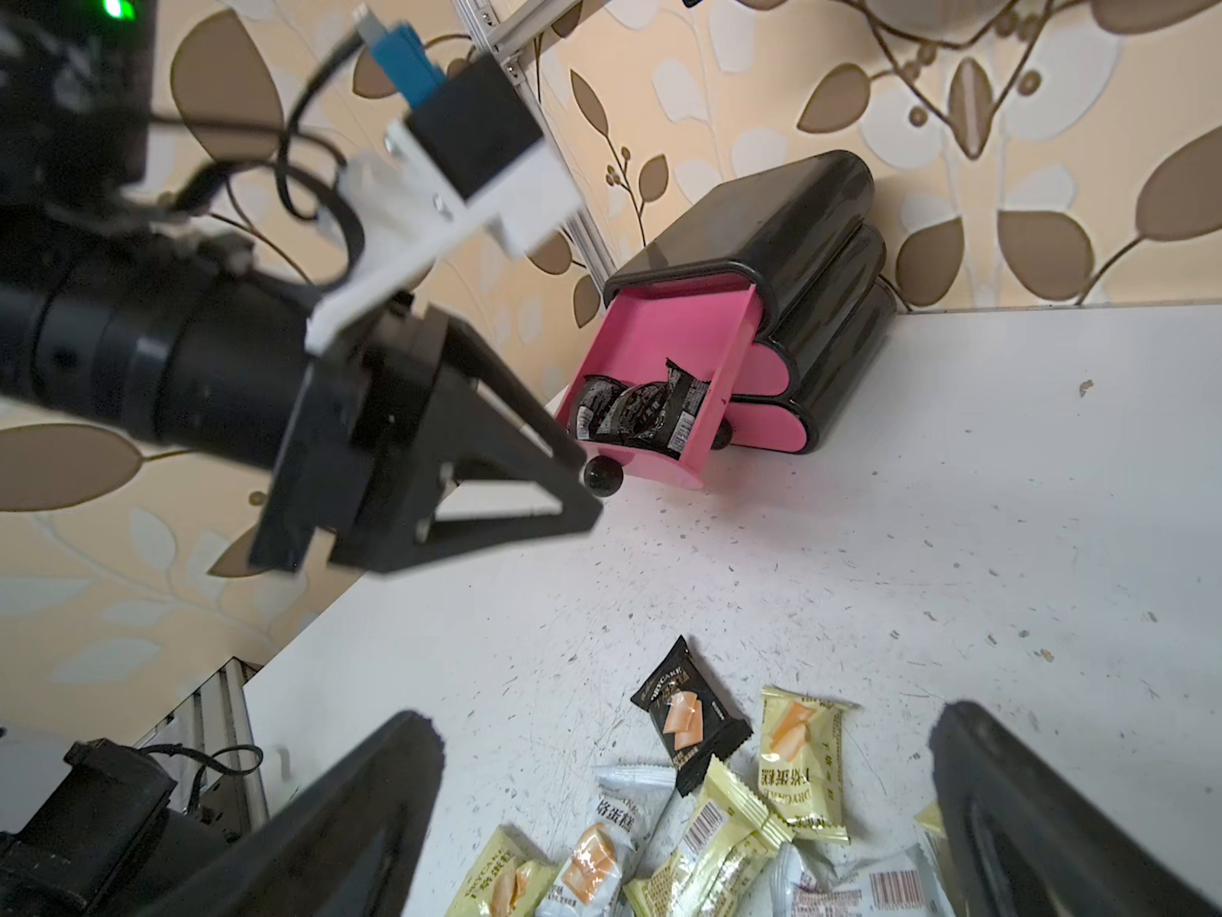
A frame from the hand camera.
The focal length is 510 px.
With col = 1 - int(2 * x / width), which index would the white packet seen at <885, 886> get, column 1 or column 0? -> Column 0
If the yellow packet seen at <798, 781> were slid sideways to the nearer side edge of the photo, which edge would it reach, right or left? -> Right
